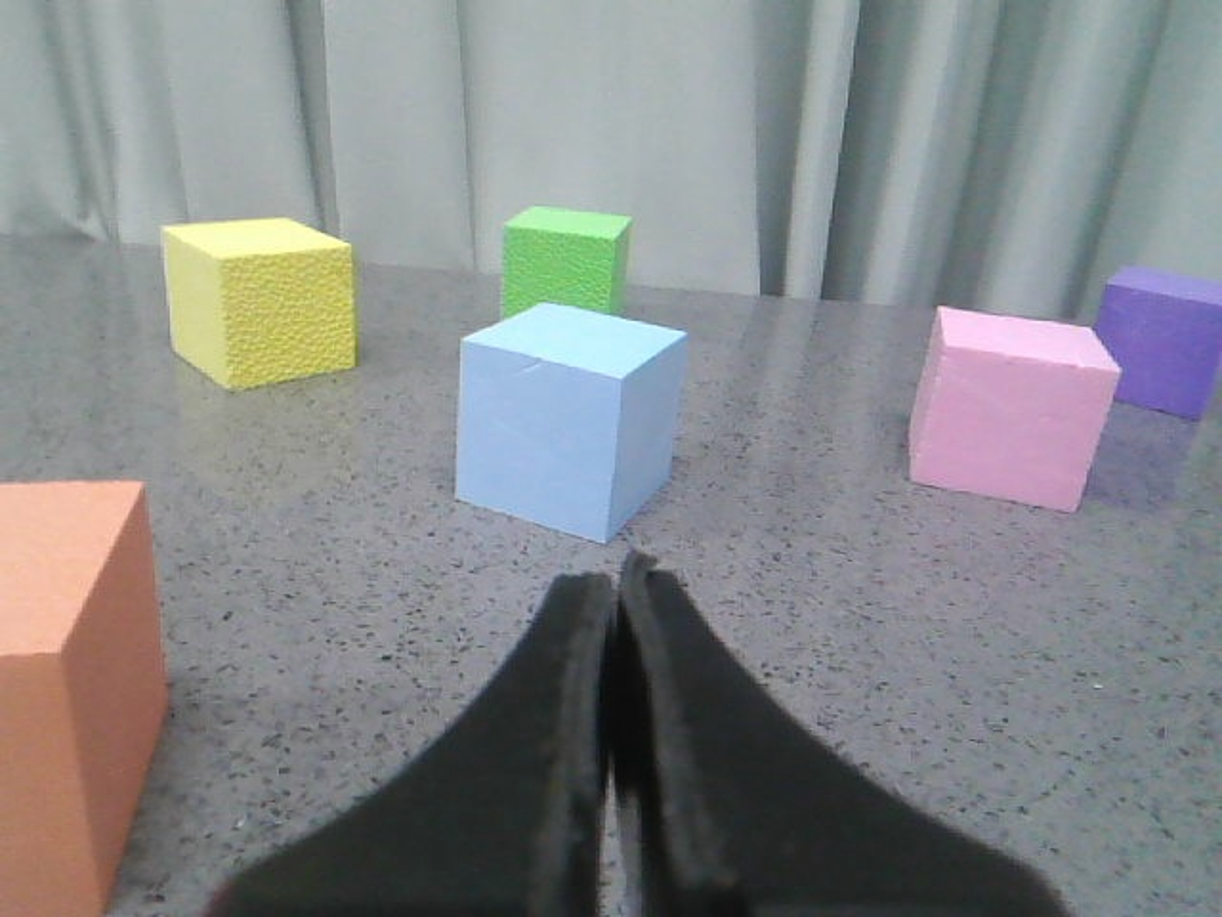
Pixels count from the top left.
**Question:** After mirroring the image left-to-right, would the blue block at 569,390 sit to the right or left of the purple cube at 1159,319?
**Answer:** right

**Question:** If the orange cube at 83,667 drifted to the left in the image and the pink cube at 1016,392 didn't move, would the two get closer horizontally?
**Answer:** no

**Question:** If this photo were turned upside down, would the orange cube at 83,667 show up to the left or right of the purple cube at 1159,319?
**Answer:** right

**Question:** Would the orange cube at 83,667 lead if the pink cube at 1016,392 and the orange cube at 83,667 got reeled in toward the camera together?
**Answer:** yes

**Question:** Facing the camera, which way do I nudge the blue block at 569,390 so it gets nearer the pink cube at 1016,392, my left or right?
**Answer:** left

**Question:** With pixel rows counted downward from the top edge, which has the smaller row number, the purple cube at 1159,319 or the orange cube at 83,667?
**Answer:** the purple cube

